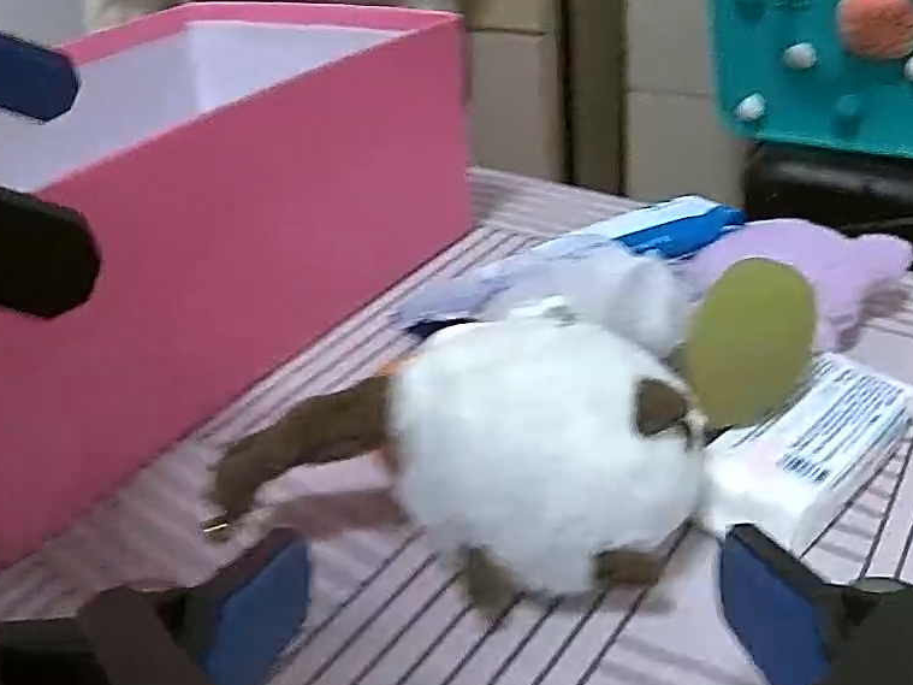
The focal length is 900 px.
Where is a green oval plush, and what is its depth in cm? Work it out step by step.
Position in the image: (747, 348)
Edge pixels: (734, 425), (763, 259)
Apparent span = sqrt((763 - 734)**2 + (425 - 259)**2) = 169 px
Physical span ~ 5.2 cm
Distance = focal length * physical span / apparent span = 900 * 5.2 / 169 = 27.7 cm
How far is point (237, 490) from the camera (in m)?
0.233
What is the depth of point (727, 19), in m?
0.824
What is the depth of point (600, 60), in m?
1.232
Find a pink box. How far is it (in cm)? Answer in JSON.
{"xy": [259, 163], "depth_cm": 29.9}
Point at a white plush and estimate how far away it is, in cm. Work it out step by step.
Position in the image: (526, 456)
Edge pixels: (397, 455), (703, 455)
Apparent span = 703 - 397 = 306 px
Physical span ~ 7.7 cm
Distance = focal length * physical span / apparent span = 900 * 7.7 / 306 = 22.6 cm
